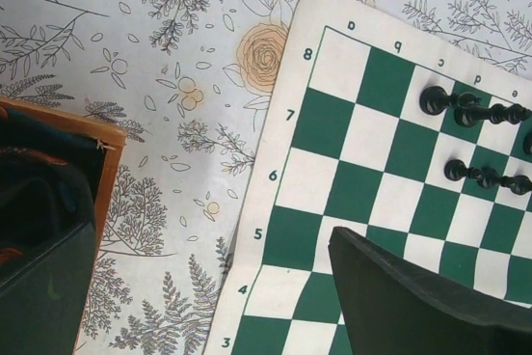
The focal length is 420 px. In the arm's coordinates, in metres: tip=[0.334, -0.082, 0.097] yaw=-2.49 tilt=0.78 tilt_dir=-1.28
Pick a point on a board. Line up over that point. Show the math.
Board: at (355, 152)
Going straight down, the gripper lands at: (162, 191)
Error right in the picture ≈ 0.126 m
Error up in the picture ≈ 0.018 m
Picture right, in the arm's axes = (cos(yaw), sin(yaw)) = (cos(-2.49), sin(-2.49)) = (-0.795, -0.606)
Picture up, in the arm's axes = (-sin(yaw), cos(yaw)) = (0.606, -0.795)
Move = error right × picture right + error up × picture up = 0.126 × (-0.795, -0.606) + 0.018 × (0.606, -0.795) = (-0.089, -0.091) m
Goal = tip + move = (0.334, -0.082) + (-0.089, -0.091) = (0.245, -0.173) m
Length of the move = √((-0.089)² + (-0.091)²) = 0.127 m
Lined up to begin with (within 0.02 m)? 0.127 ≥ 0.02, so no
